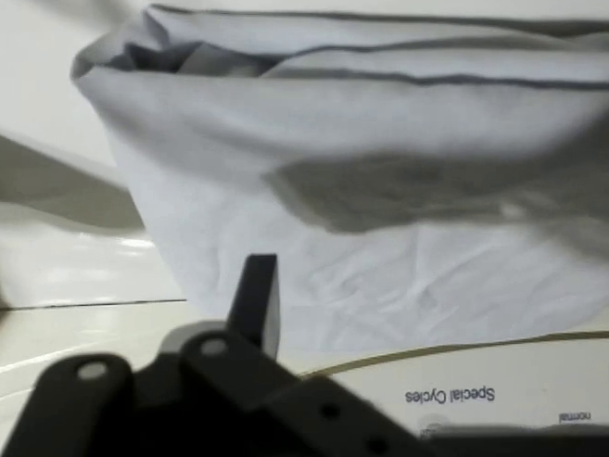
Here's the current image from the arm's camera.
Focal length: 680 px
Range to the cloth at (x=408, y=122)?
152 millimetres

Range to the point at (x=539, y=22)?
160 millimetres

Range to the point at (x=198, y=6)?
154 millimetres

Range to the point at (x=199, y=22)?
155 millimetres

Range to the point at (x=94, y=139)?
205 millimetres

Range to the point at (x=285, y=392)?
97 millimetres

